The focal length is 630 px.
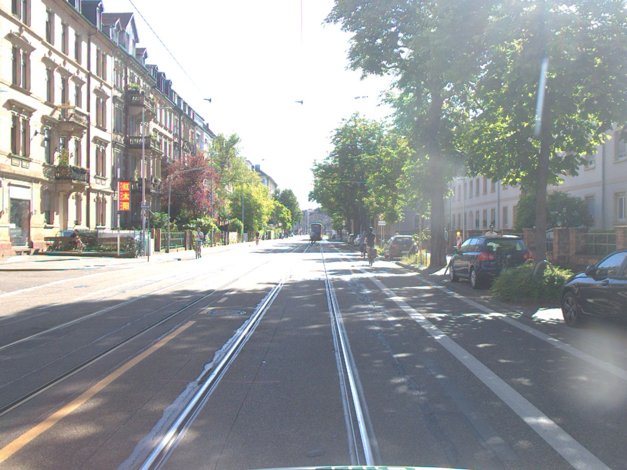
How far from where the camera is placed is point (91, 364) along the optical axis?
7.37 metres

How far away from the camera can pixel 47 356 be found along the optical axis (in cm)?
772

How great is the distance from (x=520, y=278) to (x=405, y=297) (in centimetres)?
277

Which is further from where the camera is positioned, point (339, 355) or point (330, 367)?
point (339, 355)

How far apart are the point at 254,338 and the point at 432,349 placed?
254 centimetres

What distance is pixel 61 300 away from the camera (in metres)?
14.2

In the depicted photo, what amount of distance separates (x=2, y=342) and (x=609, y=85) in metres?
11.7

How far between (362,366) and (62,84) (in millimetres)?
41060

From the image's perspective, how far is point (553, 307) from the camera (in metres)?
13.5

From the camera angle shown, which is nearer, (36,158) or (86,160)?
(36,158)

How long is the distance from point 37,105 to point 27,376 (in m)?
34.8

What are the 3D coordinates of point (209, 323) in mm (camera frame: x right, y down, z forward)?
(-1703, 1393, 10472)

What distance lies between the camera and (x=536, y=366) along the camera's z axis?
7.56 metres

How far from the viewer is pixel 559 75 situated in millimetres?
13346

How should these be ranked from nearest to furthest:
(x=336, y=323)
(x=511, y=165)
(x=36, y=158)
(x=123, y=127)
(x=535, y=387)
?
(x=535, y=387), (x=336, y=323), (x=511, y=165), (x=36, y=158), (x=123, y=127)

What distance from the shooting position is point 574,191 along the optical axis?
37217 millimetres

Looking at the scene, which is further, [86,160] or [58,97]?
[86,160]

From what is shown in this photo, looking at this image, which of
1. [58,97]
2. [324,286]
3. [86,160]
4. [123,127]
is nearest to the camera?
[324,286]

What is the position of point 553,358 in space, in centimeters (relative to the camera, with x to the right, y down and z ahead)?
(304, 150, 796)

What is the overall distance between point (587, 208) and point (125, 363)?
31078mm

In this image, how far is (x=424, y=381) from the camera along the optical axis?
6.50 m

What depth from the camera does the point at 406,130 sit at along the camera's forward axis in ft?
87.8

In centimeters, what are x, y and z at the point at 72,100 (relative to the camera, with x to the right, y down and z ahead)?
(-1639, -873, 4353)
